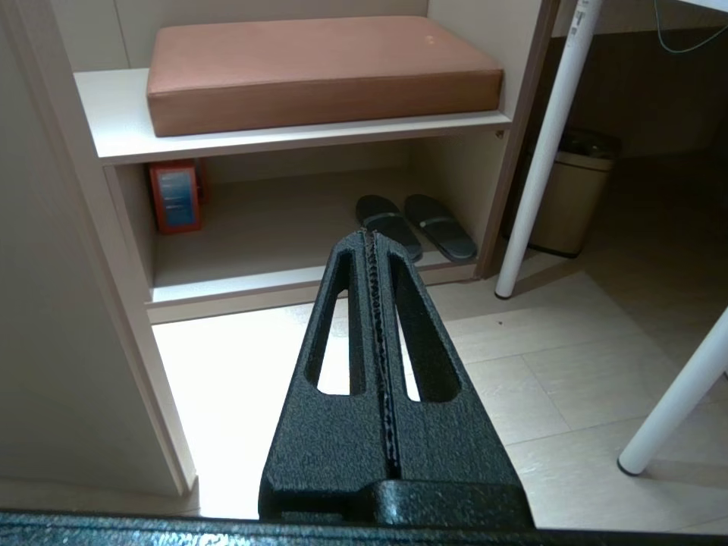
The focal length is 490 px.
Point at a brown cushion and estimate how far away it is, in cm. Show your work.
Pixel: (309, 70)
Opposite edges: (148, 82), (489, 56)
Apparent size = √((489 - 148)² + (82 - 56)²) = 342 px
Real size ≈ 69.1 cm
Depth = focal length × real size / apparent size = 490 × 69.1 / 342 = 99.0 cm
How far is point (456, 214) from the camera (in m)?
1.311
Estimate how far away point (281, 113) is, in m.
0.938
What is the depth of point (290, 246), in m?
1.278
